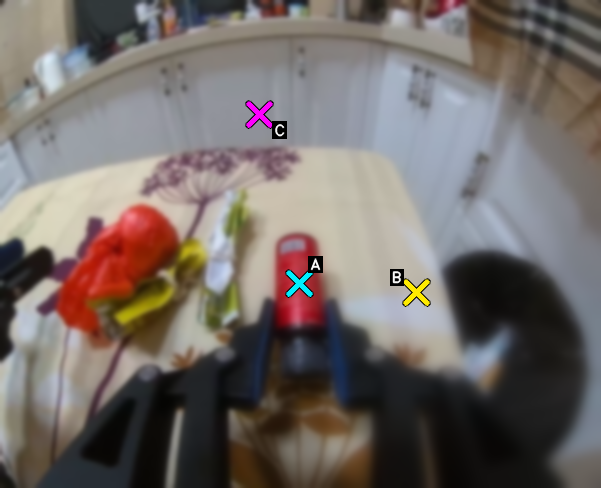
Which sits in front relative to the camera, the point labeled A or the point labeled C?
point labeled A
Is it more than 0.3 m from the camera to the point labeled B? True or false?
false
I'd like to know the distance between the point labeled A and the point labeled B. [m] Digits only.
0.077
